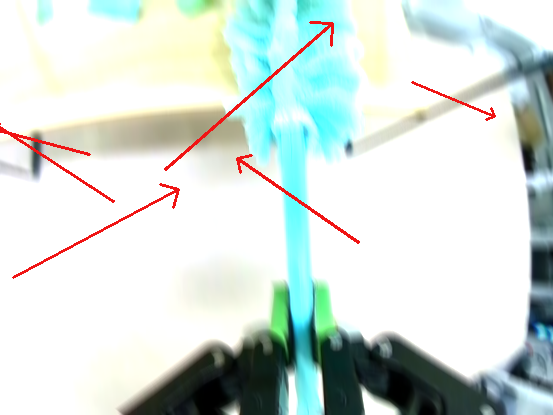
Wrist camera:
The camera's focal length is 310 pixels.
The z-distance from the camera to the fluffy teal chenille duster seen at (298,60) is 0.126 metres.
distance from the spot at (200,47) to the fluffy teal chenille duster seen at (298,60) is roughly 0.103 metres
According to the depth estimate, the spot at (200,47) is 0.192 metres from the camera.
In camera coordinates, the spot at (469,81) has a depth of 0.459 metres.
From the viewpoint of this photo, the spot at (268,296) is 0.361 metres away.
